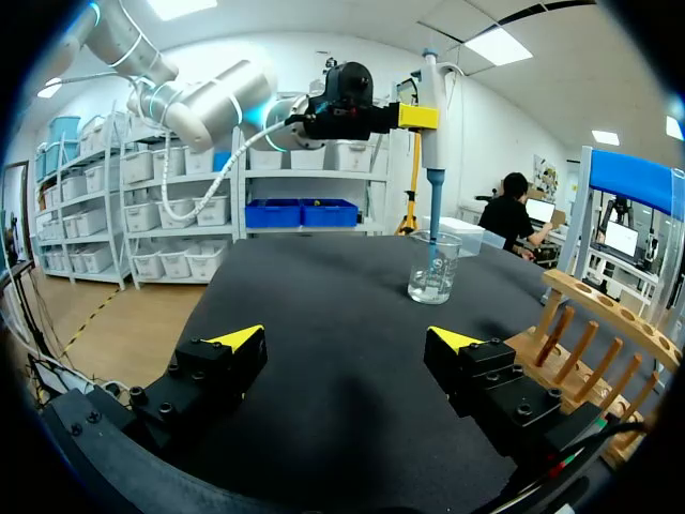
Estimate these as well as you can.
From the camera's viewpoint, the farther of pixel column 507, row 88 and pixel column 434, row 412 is pixel column 507, row 88.
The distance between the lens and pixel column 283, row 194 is 7 feet.
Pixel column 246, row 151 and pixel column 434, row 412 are 6 feet apart.
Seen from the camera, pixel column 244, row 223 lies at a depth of 5 feet.
